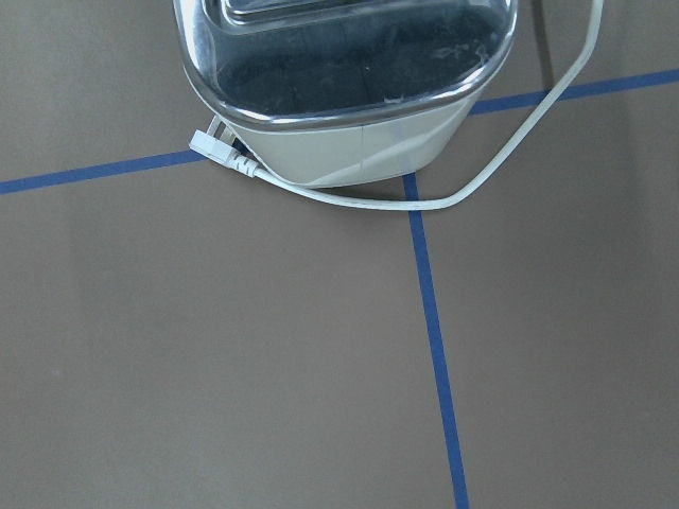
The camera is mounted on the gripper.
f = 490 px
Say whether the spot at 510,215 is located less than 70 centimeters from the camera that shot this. Yes
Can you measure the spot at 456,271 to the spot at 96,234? 29.4 centimeters
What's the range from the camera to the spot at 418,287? 38.9 centimeters
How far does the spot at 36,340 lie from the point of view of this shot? 40.4 centimeters
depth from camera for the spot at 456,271 38.8 centimeters
